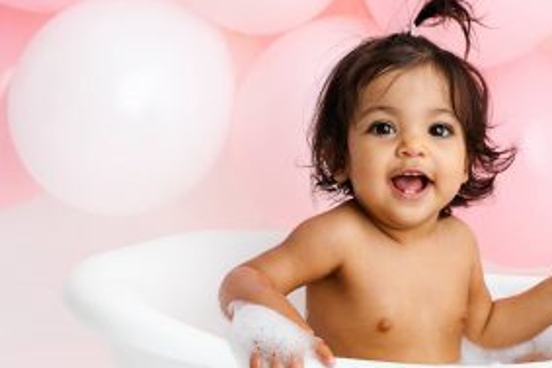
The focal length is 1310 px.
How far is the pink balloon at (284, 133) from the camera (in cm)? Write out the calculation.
Edges: (331, 16), (268, 224)
Physical span: about 30.3 cm
Span in the image = sqrt((331 - 268)^2 + (224 - 16)^2) = 217 px
Distance = focal length * physical span / span in the image = 1310 * 30.3 / 217 = 182.9 cm
